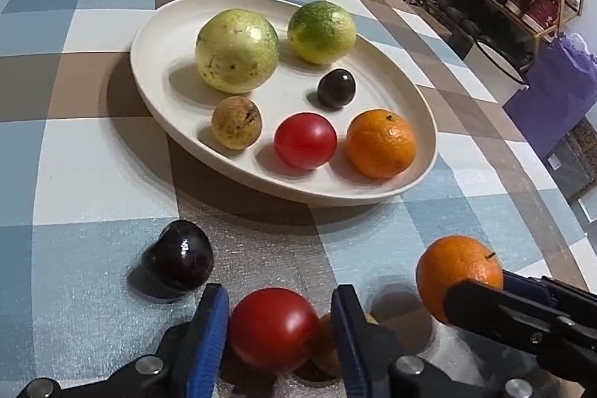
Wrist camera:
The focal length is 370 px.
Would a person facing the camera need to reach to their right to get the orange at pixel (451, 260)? no
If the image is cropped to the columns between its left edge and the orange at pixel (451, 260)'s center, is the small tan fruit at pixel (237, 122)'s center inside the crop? yes
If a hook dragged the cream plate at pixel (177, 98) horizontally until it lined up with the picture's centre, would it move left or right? right
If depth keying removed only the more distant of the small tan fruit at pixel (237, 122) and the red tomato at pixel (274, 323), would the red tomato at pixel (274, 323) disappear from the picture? no
